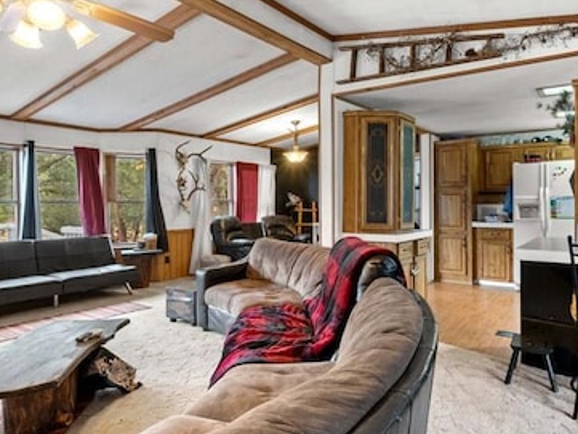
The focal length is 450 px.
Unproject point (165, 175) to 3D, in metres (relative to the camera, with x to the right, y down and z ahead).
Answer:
(-1.91, -0.68, 7.61)

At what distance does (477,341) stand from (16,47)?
484cm

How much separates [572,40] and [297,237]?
5904mm

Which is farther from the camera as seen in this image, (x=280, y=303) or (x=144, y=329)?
(x=144, y=329)

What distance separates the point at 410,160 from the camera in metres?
4.83

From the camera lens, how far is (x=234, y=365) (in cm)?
238

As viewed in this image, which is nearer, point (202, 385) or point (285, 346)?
point (285, 346)

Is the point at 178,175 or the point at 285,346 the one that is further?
the point at 178,175

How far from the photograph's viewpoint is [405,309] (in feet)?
4.97

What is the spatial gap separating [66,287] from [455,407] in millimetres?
4552

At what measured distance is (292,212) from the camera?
9.54 metres

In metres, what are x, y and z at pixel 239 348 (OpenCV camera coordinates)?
(-0.26, 0.74, 2.65)

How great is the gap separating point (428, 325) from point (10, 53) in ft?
15.3

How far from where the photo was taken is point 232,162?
8.61 meters

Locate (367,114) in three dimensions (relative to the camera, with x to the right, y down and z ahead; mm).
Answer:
(836, -1066, 4557)

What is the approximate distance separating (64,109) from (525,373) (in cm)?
606

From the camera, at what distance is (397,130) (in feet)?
14.9

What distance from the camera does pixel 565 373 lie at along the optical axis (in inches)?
113

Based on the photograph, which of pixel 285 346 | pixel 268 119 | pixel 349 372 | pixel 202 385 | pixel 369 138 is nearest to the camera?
pixel 349 372

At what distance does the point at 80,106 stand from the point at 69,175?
4.51ft

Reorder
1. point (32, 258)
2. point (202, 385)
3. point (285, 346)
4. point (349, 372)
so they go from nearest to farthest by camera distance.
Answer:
point (349, 372) → point (285, 346) → point (202, 385) → point (32, 258)

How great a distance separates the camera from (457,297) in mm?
5499

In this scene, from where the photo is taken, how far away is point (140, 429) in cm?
263
